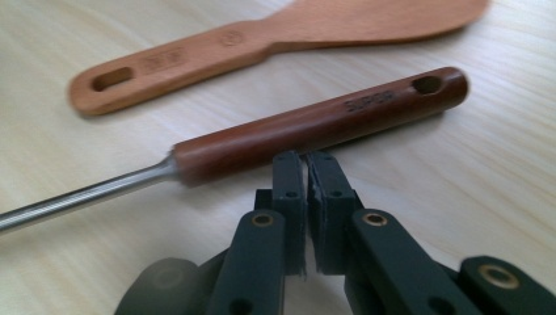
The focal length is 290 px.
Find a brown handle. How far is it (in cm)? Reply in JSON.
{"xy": [332, 121], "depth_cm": 10.9}
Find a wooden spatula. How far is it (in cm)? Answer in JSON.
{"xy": [315, 22], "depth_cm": 14.4}
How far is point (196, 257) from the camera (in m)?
0.102
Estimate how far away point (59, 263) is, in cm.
10.1
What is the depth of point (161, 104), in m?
0.130
